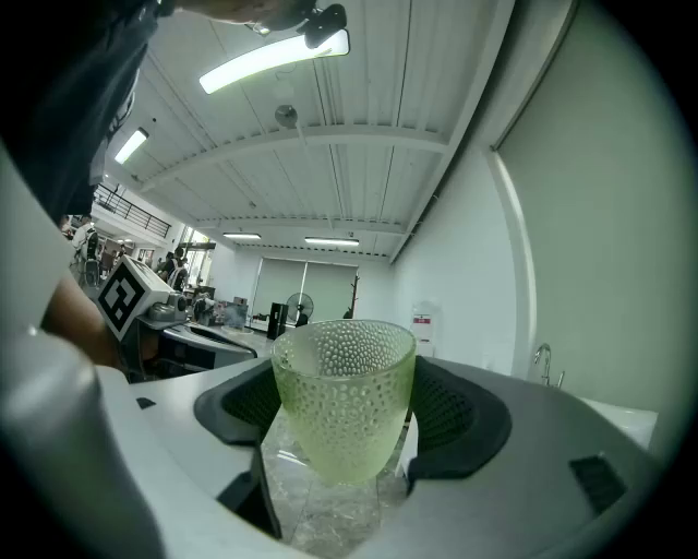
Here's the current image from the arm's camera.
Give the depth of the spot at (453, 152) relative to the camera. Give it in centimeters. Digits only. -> 125.6
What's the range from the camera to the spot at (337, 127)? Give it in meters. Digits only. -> 1.330
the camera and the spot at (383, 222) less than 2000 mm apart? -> No
